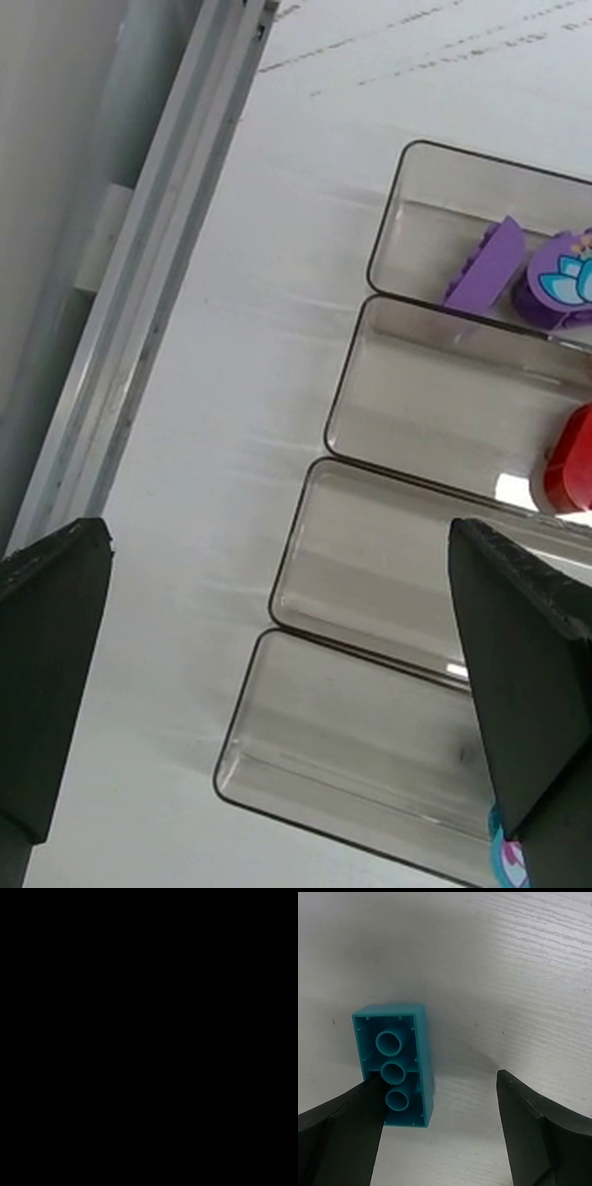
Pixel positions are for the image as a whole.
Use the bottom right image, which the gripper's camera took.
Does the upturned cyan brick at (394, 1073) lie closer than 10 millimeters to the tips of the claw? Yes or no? No
